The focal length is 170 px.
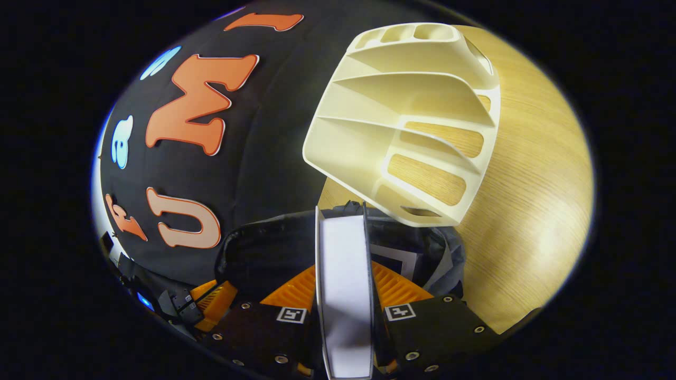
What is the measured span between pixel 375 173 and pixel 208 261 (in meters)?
0.685

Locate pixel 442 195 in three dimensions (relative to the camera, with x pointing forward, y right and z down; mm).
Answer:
(228, 159, 1)

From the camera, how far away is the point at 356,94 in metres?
0.258

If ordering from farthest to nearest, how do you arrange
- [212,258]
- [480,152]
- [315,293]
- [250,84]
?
[212,258] → [250,84] → [480,152] → [315,293]

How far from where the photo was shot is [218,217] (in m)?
0.449

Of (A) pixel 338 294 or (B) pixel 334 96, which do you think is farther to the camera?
(B) pixel 334 96

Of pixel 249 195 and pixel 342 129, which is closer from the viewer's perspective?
pixel 342 129

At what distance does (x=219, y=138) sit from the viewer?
1.156ft

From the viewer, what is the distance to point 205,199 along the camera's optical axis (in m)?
0.404

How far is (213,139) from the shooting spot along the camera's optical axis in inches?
13.48

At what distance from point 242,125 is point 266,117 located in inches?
2.89

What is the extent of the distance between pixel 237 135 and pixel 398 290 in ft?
1.640

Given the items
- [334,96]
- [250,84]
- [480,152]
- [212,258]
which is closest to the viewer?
[480,152]

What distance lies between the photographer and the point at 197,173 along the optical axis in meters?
0.358

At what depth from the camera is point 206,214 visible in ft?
1.383

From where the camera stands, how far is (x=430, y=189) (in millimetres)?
247

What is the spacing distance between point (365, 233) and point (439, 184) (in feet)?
0.624

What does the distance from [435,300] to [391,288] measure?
0.035 metres

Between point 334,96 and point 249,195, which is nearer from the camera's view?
point 334,96

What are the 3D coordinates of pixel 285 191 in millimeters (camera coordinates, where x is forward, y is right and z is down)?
(559, -185, -9)

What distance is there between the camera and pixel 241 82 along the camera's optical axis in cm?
29.9

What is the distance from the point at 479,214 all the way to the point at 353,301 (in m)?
0.211

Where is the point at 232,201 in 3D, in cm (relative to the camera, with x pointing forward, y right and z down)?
(46.0, -33.8, 2.6)
